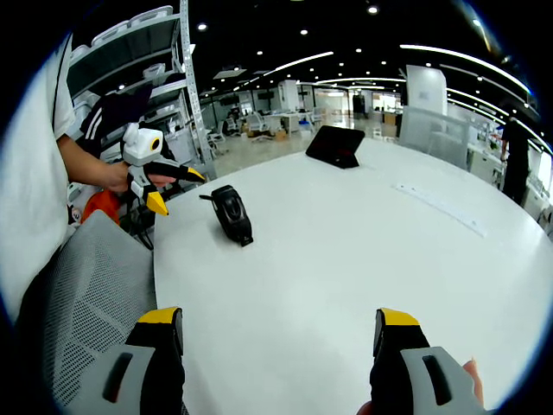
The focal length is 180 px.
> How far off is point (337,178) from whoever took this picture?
Depth: 0.482 m.
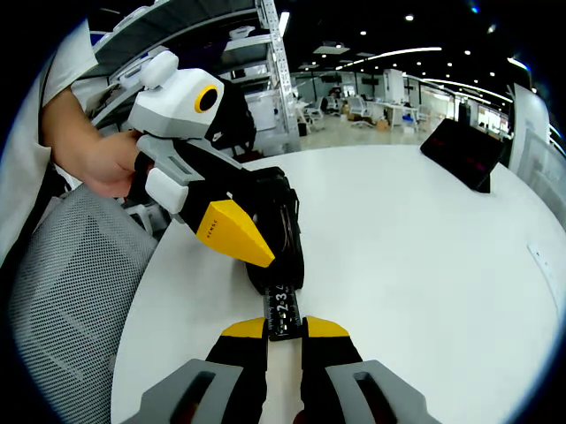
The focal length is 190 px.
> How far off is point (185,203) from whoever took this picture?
Depth: 0.103 m.
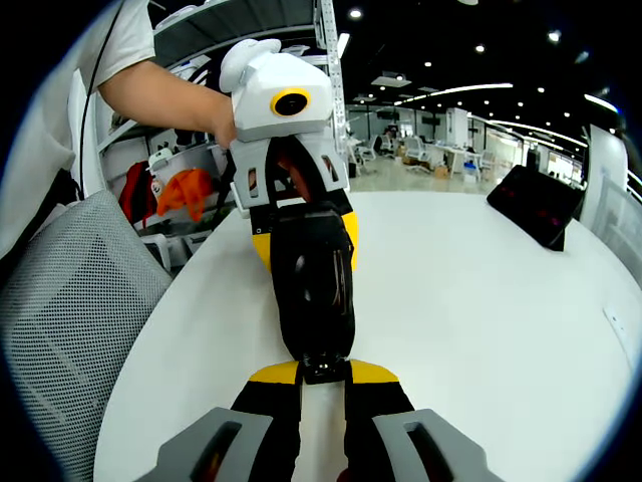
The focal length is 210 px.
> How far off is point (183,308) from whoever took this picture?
Depth: 0.171 m.
